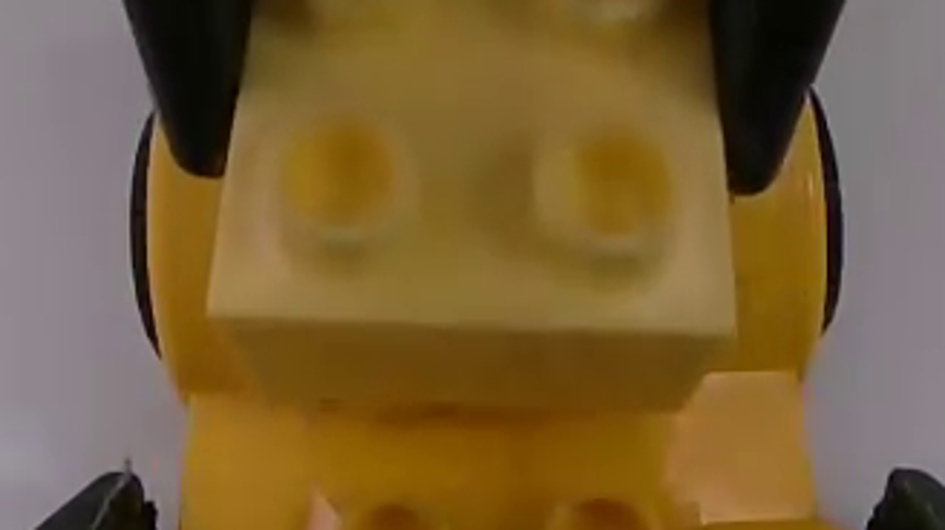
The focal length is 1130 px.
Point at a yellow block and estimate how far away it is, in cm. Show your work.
Pixel: (473, 194)
Edge pixels: (234, 132), (718, 132)
Size in pixels = 718 − 234 = 484 px
Actual size ≈ 3.3 cm
Depth = focal length × actual size ÷ size in pixels = 1130 × 3.3 ÷ 484 = 7.7 cm
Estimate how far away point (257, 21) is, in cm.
7.9
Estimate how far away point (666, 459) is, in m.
0.09
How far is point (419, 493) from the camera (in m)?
0.09
